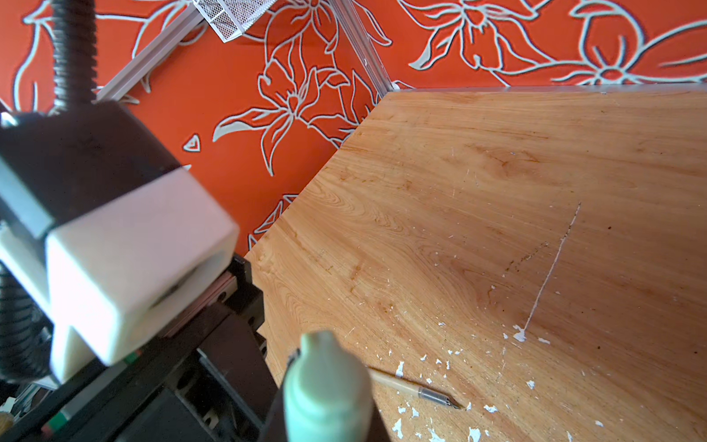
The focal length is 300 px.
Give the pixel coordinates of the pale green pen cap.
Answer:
(327, 386)

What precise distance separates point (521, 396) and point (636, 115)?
14.56 inches

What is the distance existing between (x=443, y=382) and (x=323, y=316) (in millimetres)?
209

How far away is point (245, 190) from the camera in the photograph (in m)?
0.733

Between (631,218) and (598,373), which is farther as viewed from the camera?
(631,218)

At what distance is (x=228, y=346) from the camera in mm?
118

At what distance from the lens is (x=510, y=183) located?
463mm

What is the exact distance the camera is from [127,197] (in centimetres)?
5.9

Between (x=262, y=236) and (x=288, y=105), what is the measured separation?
33.1 centimetres

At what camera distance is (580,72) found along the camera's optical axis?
0.508 meters

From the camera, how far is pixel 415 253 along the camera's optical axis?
47.9cm

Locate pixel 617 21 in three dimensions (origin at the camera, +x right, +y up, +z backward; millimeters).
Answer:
(354, 255, -429)

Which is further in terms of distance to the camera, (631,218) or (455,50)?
(455,50)

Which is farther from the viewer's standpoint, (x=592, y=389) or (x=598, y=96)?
(x=598, y=96)

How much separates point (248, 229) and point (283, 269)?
20.6cm

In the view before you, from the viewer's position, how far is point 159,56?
0.533 metres

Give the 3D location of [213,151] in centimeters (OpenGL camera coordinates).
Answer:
(-33.0, 15.2, -66.0)

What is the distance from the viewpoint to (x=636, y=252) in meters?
0.340
